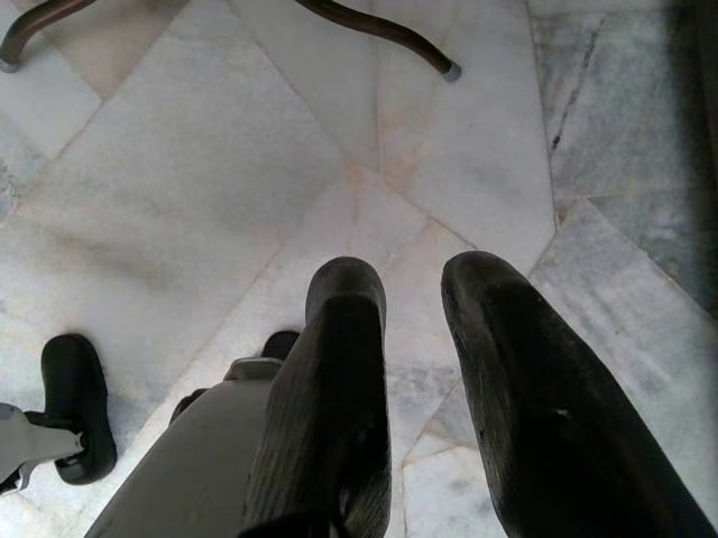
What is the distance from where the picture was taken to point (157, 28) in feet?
2.125

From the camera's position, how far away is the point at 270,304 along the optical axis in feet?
2.070

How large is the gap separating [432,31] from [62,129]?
1.823 ft

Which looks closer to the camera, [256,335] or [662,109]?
[256,335]

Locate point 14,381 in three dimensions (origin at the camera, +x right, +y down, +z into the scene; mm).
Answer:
(-468, 158, 604)

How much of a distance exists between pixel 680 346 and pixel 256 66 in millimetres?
760

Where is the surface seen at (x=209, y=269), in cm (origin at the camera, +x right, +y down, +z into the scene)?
(-21.2, 0.7, 62.9)

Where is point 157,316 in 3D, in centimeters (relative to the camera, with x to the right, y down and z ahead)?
(-28.1, 7.2, 62.0)

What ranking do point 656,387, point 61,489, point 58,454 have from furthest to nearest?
point 656,387
point 61,489
point 58,454

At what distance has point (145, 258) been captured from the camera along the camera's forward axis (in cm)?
62.5

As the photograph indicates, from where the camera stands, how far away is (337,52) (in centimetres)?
66.3

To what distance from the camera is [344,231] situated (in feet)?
2.122

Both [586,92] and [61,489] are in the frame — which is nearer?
[61,489]

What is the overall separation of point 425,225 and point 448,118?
0.167 meters

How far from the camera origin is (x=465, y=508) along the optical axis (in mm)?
636

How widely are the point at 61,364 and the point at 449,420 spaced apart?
525mm

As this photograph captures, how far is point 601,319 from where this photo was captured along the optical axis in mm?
674

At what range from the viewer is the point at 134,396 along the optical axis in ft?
2.008

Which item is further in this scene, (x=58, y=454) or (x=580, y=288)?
(x=580, y=288)

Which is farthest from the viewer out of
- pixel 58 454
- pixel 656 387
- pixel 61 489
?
pixel 656 387

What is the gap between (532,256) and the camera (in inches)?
26.36

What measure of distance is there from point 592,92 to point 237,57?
54.4 centimetres

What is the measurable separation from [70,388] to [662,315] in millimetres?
839
